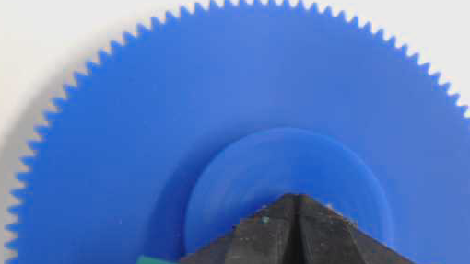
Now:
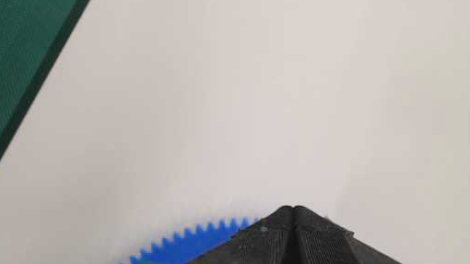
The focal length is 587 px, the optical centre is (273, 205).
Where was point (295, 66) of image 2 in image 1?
out of view
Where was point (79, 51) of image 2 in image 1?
out of view
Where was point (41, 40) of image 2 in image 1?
out of view
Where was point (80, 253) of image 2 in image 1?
out of view
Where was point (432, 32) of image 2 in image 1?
out of view
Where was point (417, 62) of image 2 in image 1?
out of view
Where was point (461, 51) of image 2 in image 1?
out of view
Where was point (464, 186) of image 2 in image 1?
out of view
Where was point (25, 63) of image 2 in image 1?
out of view
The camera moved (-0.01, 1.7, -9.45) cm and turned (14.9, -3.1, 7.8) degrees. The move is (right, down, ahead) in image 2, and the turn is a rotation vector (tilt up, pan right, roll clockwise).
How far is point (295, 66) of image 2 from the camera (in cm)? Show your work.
In image 1: out of view, so can't triangulate
Depth by eye ≈ 26.1 cm
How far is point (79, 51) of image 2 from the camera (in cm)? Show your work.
In image 1: out of view, so can't triangulate
Depth by eye ≈ 24.6 cm
